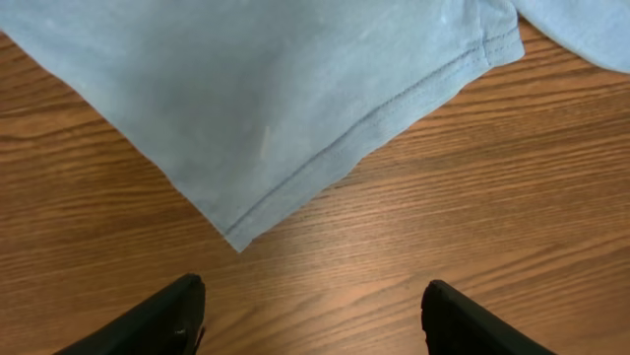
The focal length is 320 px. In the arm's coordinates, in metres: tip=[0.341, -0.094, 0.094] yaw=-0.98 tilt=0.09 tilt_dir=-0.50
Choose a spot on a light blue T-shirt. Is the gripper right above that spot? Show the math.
Light blue T-shirt: pixel (254, 90)
Going straight down, the gripper lands at: (300, 165)
Gap right in the picture ≈ -0.025 m
Gap up in the picture ≈ 0.043 m
Picture right, in the arm's axes = (cos(yaw), sin(yaw)) = (cos(-0.98), sin(-0.98)) = (0.557, -0.830)
Picture up, in the arm's axes = (-sin(yaw), cos(yaw)) = (0.830, 0.557)
Move = gap right × picture right + gap up × picture up = -0.025 × (0.557, -0.830) + 0.043 × (0.830, 0.557) = (0.022, 0.045) m
New position = tip + move = (0.341, -0.094) + (0.022, 0.045) = (0.363, -0.049) m
Length of the move = √(0.022² + 0.045²) = 0.050 m
Lined up (within 0.02 m)? 0.050 ≥ 0.02, so no
